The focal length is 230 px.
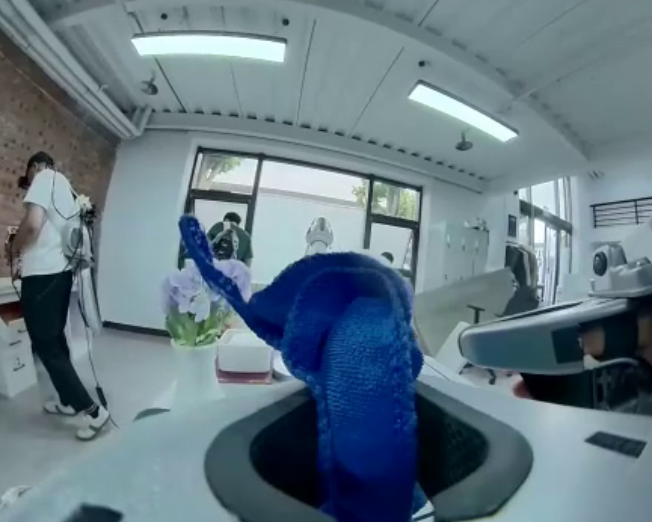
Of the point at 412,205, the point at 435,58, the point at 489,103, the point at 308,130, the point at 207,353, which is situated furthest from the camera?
the point at 412,205

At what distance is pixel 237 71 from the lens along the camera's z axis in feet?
6.172

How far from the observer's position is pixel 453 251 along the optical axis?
9.510 feet

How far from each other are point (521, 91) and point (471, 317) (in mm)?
2613

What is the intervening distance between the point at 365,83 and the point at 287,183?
1.722 m

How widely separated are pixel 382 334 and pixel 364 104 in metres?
2.824

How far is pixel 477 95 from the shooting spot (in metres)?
1.629

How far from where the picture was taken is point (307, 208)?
327.2cm

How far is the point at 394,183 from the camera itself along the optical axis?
3.455 meters

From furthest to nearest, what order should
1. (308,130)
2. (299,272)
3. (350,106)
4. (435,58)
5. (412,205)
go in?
(412,205), (308,130), (350,106), (435,58), (299,272)

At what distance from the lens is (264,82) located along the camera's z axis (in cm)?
203.6

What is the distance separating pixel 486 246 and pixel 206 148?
4471mm

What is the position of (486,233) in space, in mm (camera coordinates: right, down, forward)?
(2515, -458, 3032)

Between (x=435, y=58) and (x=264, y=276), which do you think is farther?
(x=264, y=276)

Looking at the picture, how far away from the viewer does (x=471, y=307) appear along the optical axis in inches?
98.86

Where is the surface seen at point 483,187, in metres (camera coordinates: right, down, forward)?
(2.805, -1.361, 3.405)

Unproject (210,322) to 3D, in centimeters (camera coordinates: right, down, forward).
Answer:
(-13.1, 6.7, 24.4)

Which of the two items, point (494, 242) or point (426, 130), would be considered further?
point (494, 242)

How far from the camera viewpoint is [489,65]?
1.203m

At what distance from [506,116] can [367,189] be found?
2.134m

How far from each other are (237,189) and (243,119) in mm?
932

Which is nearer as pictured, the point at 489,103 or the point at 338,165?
the point at 489,103

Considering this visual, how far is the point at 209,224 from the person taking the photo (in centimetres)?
304.9
